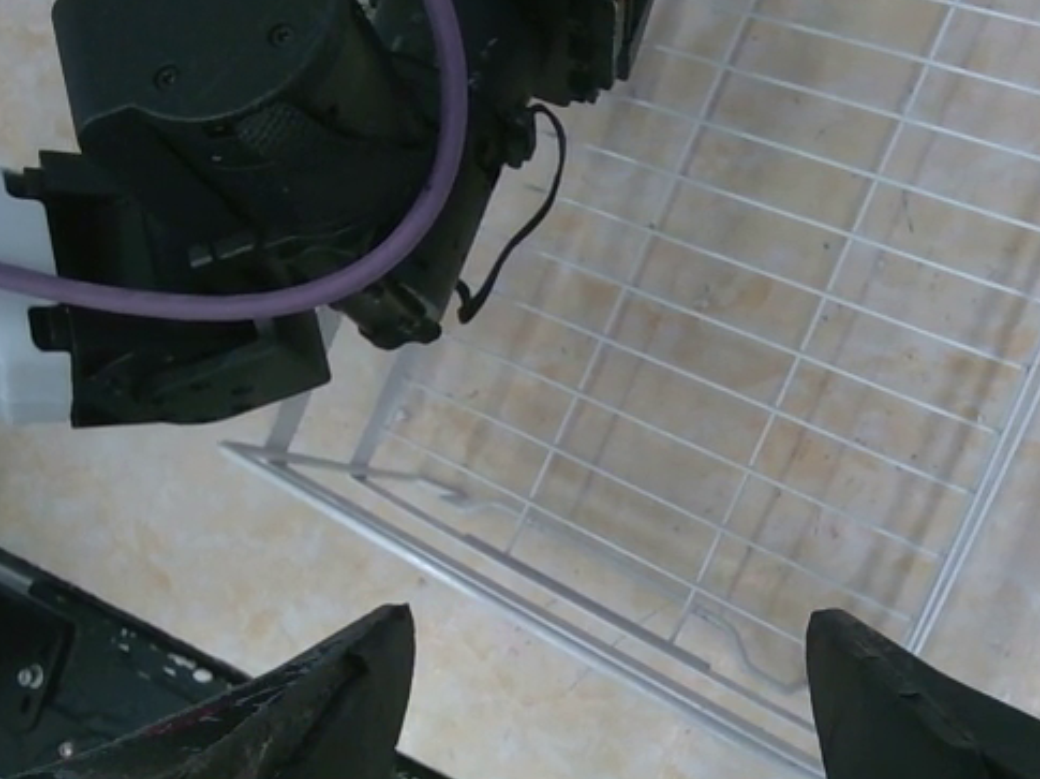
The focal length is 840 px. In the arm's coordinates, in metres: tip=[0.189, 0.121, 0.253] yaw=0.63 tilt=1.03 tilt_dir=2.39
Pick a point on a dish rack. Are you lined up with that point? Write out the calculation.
Dish rack: at (738, 404)
Where the gripper would land, going straight down: (776, 602)
Offset right in the picture ≈ -0.017 m
Offset up in the picture ≈ 0.093 m
Picture right, in the arm's axes = (cos(yaw), sin(yaw)) = (cos(0.63), sin(0.63)) = (0.808, 0.589)
Picture up, in the arm's axes = (-sin(yaw), cos(yaw)) = (-0.589, 0.808)
Move = offset right × picture right + offset up × picture up = -0.017 × (0.808, 0.589) + 0.093 × (-0.589, 0.808) = (-0.069, 0.065) m
Target = tip + move = (0.189, 0.121) + (-0.069, 0.065) = (0.120, 0.186) m
Length of the move = √((-0.069)² + 0.065²) = 0.095 m
Lined up (within 0.02 m)? 0.095 ≥ 0.02, so no
